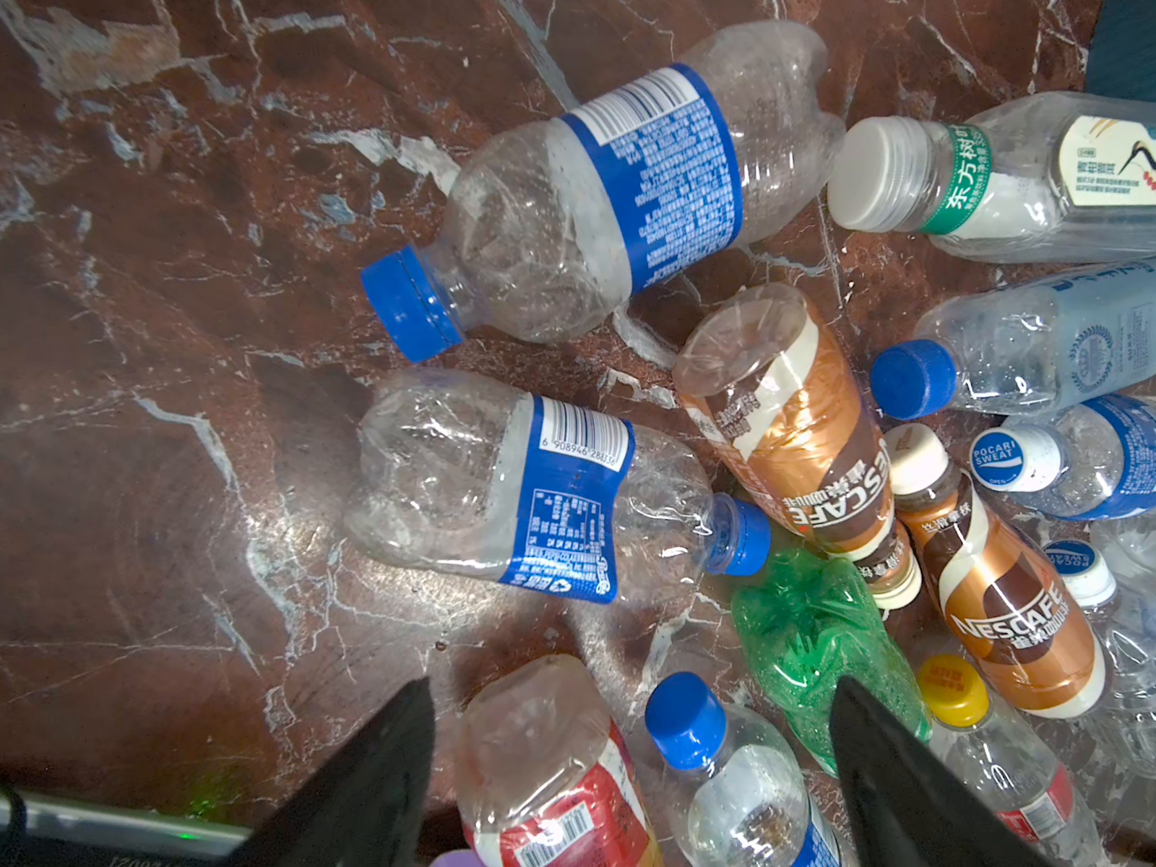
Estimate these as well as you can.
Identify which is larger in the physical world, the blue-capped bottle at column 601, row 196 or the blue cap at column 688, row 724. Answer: The blue-capped bottle.
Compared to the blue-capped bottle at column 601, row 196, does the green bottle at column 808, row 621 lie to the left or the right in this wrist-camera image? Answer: Right.
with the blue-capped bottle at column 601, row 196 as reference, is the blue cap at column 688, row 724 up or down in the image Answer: Down.
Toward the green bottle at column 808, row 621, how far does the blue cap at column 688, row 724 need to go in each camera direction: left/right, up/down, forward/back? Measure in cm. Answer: Right by 4.7 cm, up by 3.9 cm, back by 0.2 cm.
